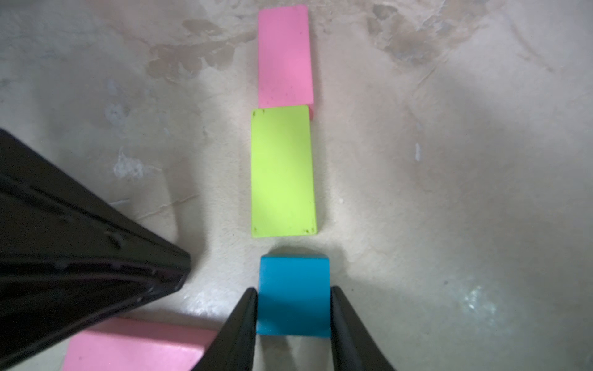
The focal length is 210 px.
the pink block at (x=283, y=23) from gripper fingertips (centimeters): 13.7
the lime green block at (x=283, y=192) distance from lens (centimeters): 9.7
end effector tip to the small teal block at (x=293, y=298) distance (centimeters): 1.0
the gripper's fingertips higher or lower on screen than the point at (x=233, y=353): higher
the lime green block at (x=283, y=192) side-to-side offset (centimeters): left: 0.5
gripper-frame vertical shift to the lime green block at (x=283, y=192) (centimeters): up: 4.1
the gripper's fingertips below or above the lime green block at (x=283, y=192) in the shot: below
